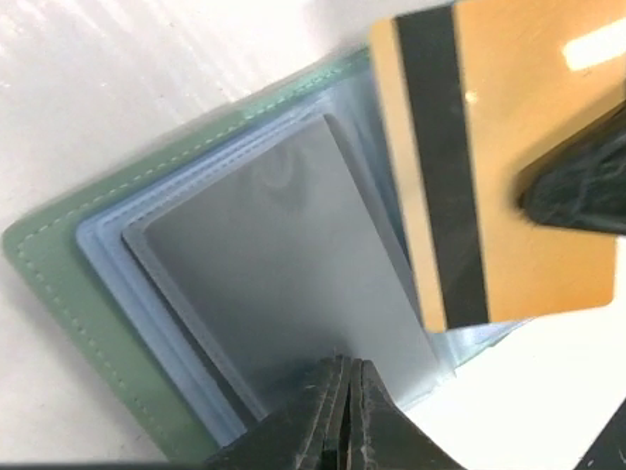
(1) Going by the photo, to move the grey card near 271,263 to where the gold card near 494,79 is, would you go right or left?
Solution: Right.
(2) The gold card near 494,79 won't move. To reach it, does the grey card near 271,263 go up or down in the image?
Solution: Up.
